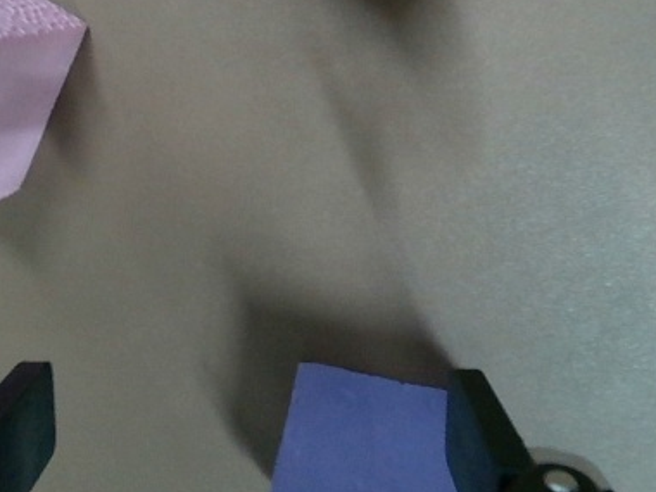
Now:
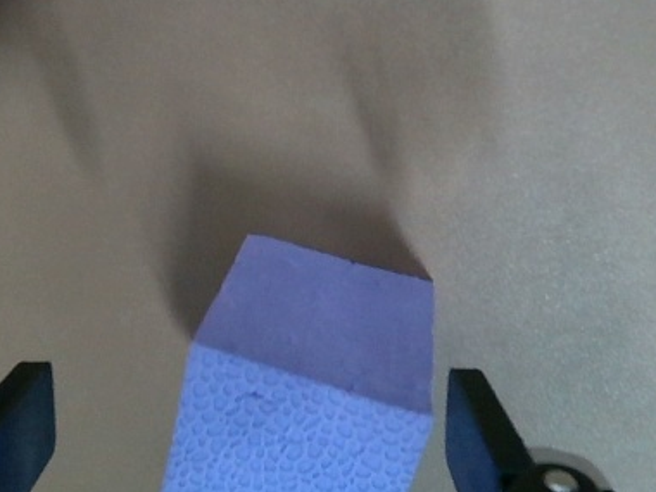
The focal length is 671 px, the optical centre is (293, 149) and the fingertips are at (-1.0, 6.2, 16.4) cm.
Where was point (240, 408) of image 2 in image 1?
out of view
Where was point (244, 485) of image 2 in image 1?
out of view
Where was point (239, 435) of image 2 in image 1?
out of view
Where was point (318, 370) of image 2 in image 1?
out of view
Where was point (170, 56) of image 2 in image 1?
[212, 205]
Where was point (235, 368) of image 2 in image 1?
out of view
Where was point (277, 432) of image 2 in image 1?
out of view
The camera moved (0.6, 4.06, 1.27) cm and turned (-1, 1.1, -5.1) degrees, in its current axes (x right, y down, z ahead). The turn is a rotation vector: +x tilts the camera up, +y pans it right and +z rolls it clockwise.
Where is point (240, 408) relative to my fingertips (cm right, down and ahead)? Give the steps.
Match in image 1: out of view, so can't triangulate
Estimated depth ≈ 15.8 cm
Right of the camera = (x − centre x) × depth / focal length = (240 − 293) × 15.8 / 671 = -1.2 cm
Down from the camera = (y − centre y) × depth / focal length = (408 − 149) × 15.8 / 671 = 6.1 cm
Offset = (right, down, depth) − fingertips = (-1.2, 6.1, 15.8) − (-1.0, 6.2, 16.4) = (-0.2, -0.1, -0.6) cm
Would closing now pinch that exact spot? yes
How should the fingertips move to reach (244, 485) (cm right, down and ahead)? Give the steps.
Match in image 1: out of view, so can't triangulate
Estimated depth ≈ 16.5 cm
Right of the camera = (x − centre x) × depth / focal length = (244 − 293) × 16.5 / 671 = -1.2 cm
Down from the camera = (y − centre y) × depth / focal length = (485 − 149) × 16.5 / 671 = 8.3 cm
Offset = (right, down, depth) − fingertips = (-1.2, 8.3, 16.5) − (-1.0, 6.2, 16.4) = (-0.2, 2.1, 0.1) cm
Would closing now pinch that exact spot? no
